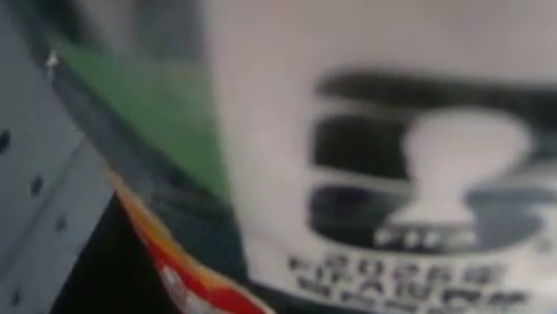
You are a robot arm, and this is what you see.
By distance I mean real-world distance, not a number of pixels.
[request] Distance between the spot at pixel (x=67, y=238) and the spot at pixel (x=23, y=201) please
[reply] 3.5 centimetres
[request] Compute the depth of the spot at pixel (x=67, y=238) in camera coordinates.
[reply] 22.6 centimetres
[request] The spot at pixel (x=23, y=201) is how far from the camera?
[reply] 19.4 centimetres
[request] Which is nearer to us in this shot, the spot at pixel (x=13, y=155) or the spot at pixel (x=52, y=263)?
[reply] the spot at pixel (x=13, y=155)
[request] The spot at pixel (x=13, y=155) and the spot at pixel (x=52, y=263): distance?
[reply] 5.4 centimetres
